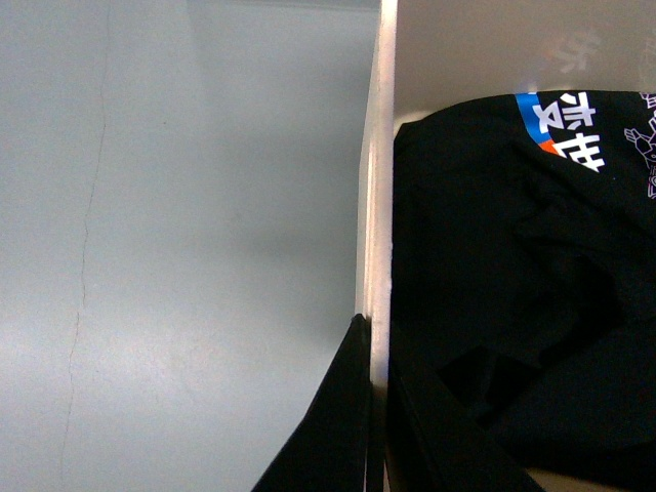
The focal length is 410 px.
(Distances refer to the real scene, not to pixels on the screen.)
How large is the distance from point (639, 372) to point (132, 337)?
37.4cm

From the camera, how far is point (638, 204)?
26.4 centimetres

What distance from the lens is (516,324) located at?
26.5cm

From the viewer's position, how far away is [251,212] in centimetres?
36.0

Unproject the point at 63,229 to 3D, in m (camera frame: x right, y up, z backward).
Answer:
(-0.234, 0.020, -0.358)

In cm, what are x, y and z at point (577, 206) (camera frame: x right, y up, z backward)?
(16.8, 3.1, -27.4)

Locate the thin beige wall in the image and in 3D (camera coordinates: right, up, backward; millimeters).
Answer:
(381, 185), at (11, 13, -82)

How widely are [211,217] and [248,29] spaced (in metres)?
0.18

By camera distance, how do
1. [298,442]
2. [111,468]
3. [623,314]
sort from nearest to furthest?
[298,442]
[623,314]
[111,468]

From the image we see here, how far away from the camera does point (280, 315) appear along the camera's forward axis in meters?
0.35

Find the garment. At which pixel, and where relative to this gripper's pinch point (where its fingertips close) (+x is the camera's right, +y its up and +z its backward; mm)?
(513,288), offset (112, -6, -167)

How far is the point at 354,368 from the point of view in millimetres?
77

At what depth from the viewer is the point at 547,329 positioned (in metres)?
0.26

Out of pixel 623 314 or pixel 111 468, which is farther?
pixel 111 468

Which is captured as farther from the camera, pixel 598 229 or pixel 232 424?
pixel 232 424

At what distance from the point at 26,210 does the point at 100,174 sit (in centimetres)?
7.2

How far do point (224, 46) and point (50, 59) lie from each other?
16.3 cm

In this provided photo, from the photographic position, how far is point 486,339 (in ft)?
0.86

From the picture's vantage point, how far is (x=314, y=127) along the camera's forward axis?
369 mm
